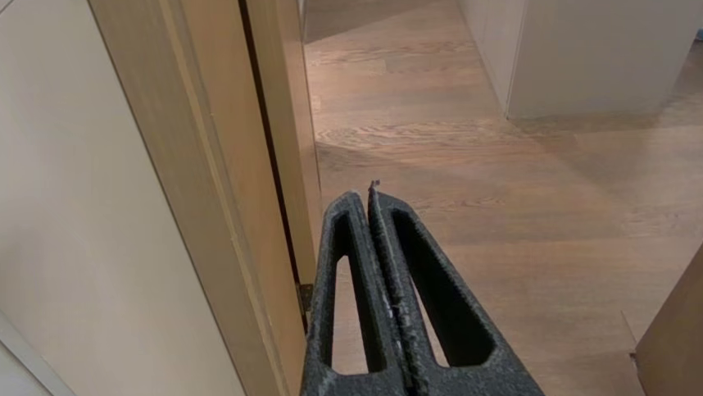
Input: Find the distance between the spot at pixel (541, 346) and the spot at pixel (700, 81). Answer in metres. Digits only.
Output: 1.12
Input: What's the spatial distance between the spot at pixel (247, 348) and the spot at pixel (360, 75)? Answer in metres. Digits only.
Output: 1.39
Input: please estimate depth for the spot at pixel (448, 214)
Answer in metres. Digits only.
Output: 1.33
Input: Range to the spot at pixel (360, 75)? Answer in metres. Digits only.
Output: 1.79
Input: From where the camera is, is the spot at pixel (700, 81) the more distant one compared to the spot at pixel (541, 346)? Reply YES or NO.
Output: YES
Input: Is it the case that the spot at pixel (247, 307) is closer to the camera than the spot at pixel (563, 115)? Reply YES or NO.
Output: YES
